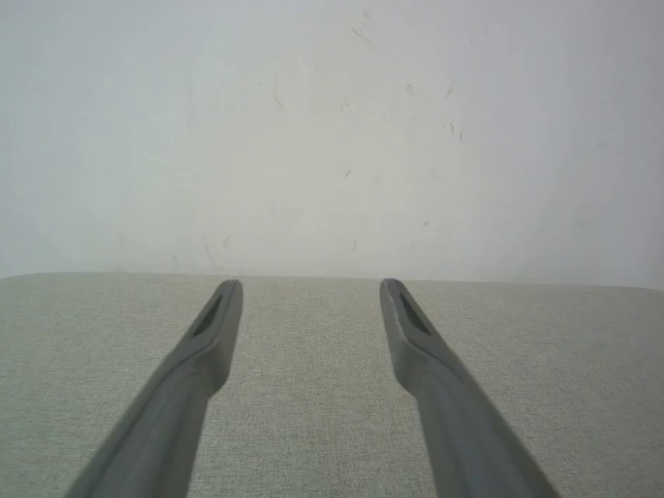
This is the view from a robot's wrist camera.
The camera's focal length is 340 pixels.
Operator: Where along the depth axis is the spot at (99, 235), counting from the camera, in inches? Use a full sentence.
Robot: From the lens, the spot at (99, 235) is about 21.7 in away.
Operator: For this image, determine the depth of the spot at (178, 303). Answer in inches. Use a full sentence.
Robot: From where the picture was taken, the spot at (178, 303) is about 14.7 in away.
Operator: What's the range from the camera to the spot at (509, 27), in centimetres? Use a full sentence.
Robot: The estimated depth of the spot at (509, 27) from the camera is 47.2 cm.
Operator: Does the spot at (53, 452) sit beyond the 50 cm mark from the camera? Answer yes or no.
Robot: No
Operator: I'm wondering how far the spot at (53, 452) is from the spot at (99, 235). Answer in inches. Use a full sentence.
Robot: Measured in 3D, the distance from the spot at (99, 235) to the spot at (53, 452) is 17.0 in.
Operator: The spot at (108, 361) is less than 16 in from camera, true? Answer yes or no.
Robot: Yes
